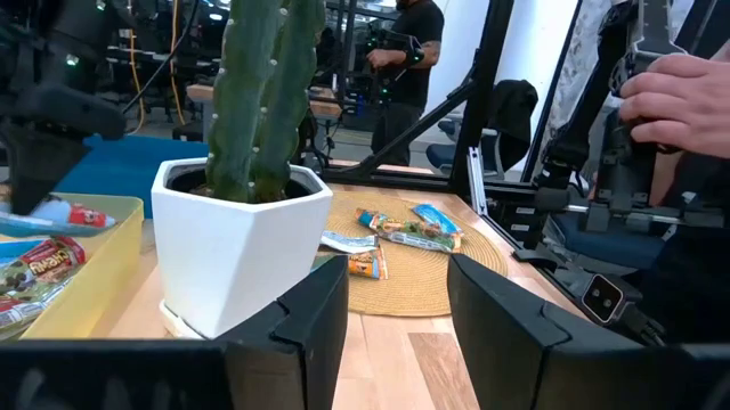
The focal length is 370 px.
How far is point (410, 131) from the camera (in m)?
0.761
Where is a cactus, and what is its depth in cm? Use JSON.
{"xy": [275, 27], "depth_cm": 24.5}
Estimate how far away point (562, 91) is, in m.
2.920
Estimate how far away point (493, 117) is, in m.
2.610
